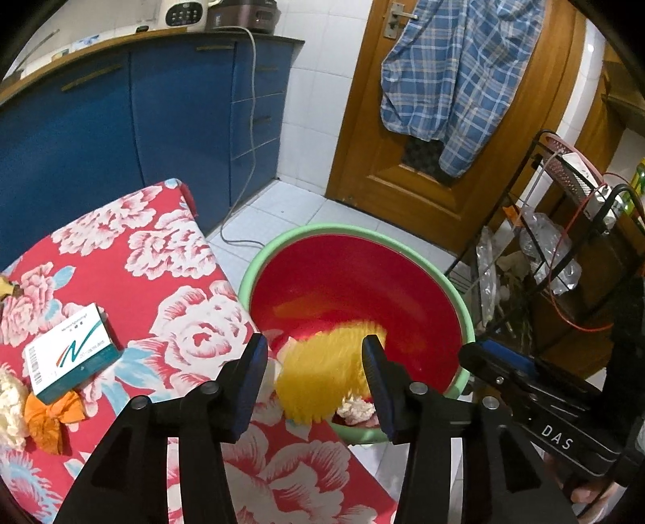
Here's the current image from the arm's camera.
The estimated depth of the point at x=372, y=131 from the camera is 908mm.
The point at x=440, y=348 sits 268mm from the camera.
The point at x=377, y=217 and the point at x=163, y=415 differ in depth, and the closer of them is the point at x=163, y=415.
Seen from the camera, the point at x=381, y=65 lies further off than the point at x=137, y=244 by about 470mm.
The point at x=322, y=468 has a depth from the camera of 126mm.
